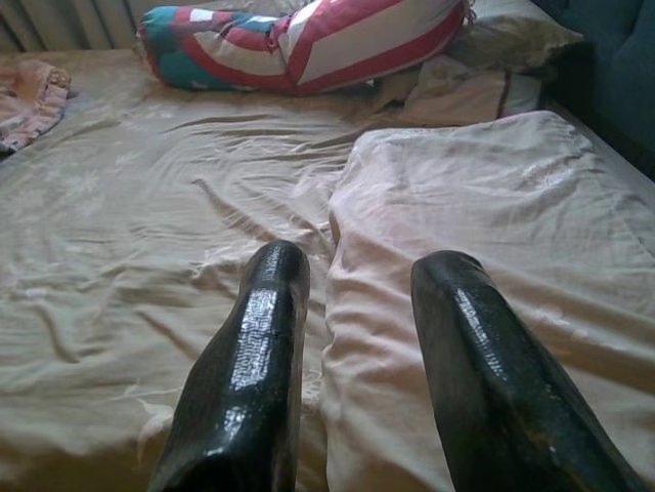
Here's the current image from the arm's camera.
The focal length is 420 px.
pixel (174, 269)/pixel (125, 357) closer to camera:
Pixel (125, 357)
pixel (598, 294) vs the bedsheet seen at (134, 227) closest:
Pixel (598, 294)
